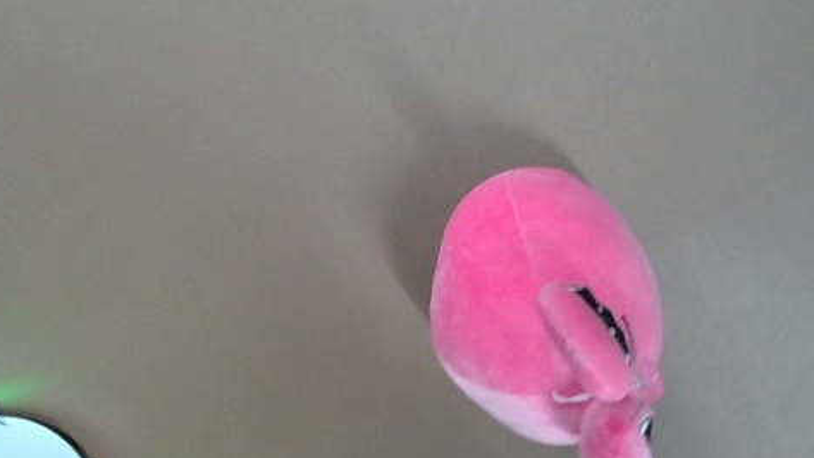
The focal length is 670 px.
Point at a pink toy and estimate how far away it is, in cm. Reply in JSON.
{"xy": [548, 329], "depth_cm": 34.4}
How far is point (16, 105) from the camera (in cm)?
52.8
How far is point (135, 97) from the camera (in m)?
0.510
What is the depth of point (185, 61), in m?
0.495
